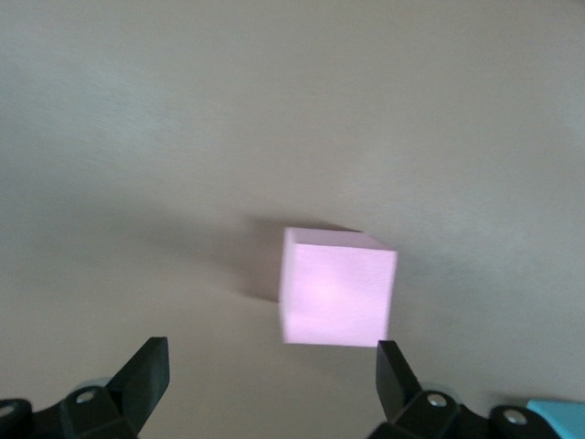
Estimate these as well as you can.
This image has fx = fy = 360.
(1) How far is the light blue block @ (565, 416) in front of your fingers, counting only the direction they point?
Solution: about 10.8 cm
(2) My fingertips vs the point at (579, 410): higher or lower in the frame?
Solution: higher
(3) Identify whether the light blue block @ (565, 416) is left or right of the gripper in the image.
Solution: right
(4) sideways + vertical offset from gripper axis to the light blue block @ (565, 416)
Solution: 22.5 cm to the right / 10.1 cm down
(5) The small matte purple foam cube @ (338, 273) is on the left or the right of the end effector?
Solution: right
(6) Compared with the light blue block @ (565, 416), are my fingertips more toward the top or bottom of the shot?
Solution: top
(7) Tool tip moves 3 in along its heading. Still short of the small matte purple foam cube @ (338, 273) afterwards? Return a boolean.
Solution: false
